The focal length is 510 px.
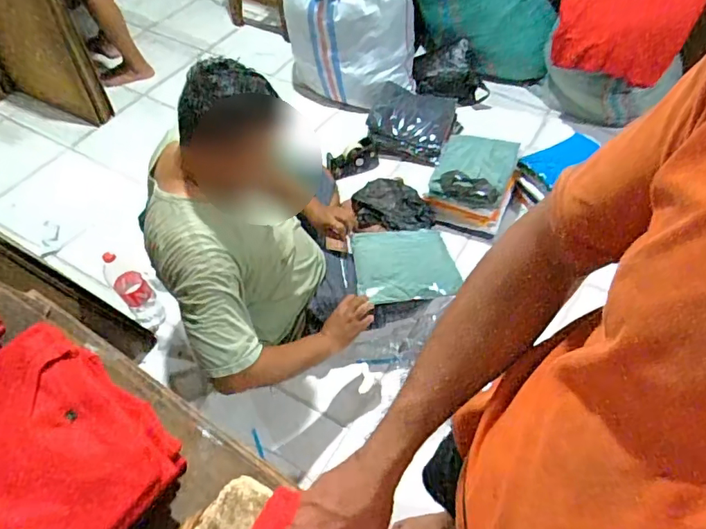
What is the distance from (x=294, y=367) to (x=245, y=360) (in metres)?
0.122

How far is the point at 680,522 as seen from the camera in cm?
22.6

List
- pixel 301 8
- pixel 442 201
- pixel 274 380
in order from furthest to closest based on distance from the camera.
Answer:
pixel 301 8
pixel 442 201
pixel 274 380

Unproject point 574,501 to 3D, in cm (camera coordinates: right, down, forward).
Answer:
(13.0, 14.0, 29.2)

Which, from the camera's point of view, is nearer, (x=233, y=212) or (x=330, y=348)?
(x=330, y=348)

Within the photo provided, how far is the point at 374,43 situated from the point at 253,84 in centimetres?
115.7

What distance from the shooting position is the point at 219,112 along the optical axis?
0.975 m

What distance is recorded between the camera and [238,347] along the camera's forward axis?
112.3 centimetres

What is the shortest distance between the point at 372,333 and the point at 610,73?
1385 mm

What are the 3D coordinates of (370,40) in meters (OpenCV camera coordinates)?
(0.071, -0.882, 2.016)

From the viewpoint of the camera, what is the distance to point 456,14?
218.5cm

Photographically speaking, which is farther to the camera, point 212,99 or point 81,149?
point 81,149

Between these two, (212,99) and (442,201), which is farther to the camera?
(442,201)

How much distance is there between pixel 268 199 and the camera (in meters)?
1.439

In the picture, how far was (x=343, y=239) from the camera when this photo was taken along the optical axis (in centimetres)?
153.7

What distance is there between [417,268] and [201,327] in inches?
24.52

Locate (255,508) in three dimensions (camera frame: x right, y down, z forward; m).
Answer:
(-0.104, 0.263, 0.562)

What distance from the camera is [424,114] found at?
1.952m

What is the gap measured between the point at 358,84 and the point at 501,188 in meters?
0.818

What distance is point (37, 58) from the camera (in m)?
2.133

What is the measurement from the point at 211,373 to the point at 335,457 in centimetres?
43.4

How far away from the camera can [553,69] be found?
190.0 centimetres

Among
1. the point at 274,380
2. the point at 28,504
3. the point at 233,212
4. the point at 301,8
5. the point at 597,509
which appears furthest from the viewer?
the point at 301,8
